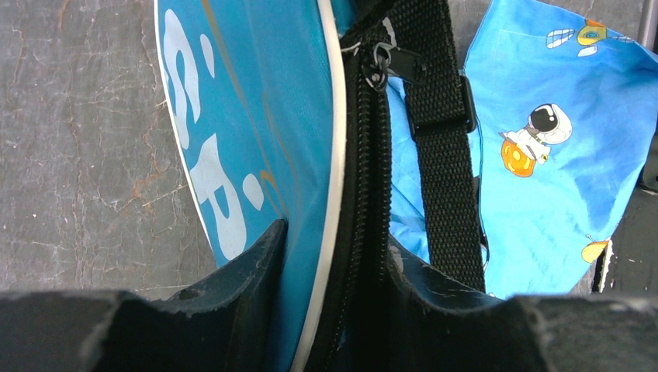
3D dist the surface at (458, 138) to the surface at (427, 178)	1.7 cm
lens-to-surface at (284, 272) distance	10.2 cm
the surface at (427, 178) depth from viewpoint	11.7 cm
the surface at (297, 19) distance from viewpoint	8.6 cm
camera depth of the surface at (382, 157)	8.4 cm
